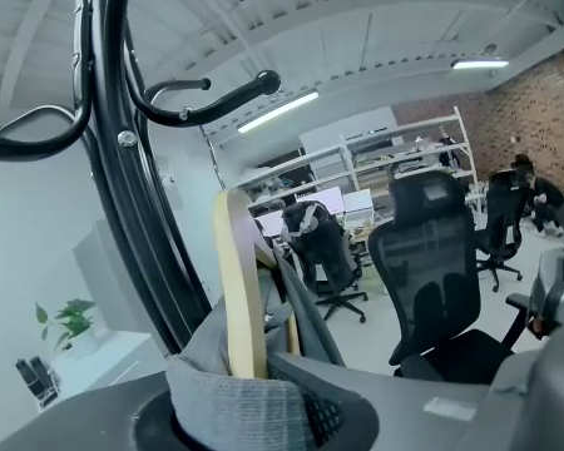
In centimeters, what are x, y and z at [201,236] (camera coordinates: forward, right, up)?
(189.4, -86.0, -10.2)

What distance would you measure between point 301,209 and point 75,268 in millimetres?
1634

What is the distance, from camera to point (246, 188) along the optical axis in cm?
326.1

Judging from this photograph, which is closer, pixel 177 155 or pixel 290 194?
pixel 177 155

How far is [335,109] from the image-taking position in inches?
119.81

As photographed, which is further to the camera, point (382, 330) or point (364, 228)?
point (364, 228)

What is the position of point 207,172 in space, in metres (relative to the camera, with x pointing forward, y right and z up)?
(2.502, -1.019, 0.777)

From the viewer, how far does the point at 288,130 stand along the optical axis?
3.290m

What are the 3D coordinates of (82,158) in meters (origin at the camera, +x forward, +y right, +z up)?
(0.936, -1.473, 0.592)

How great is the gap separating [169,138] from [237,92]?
2.271 m

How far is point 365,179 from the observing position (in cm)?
269.3

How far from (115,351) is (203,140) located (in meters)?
2.987

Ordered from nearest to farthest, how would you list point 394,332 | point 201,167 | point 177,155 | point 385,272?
point 385,272
point 394,332
point 177,155
point 201,167

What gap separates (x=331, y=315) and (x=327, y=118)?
9.961 ft

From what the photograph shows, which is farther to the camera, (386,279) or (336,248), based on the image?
(336,248)

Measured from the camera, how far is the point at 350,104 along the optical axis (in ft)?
9.770

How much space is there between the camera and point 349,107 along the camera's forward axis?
9.840 ft

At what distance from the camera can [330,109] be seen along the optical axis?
3053 mm

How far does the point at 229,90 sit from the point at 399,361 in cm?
290.3

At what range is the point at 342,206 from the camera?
247.2 centimetres

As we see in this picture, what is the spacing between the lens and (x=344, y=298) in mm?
1876

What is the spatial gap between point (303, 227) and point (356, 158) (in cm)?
194.3

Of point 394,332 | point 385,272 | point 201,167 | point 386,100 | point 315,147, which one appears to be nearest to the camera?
point 385,272
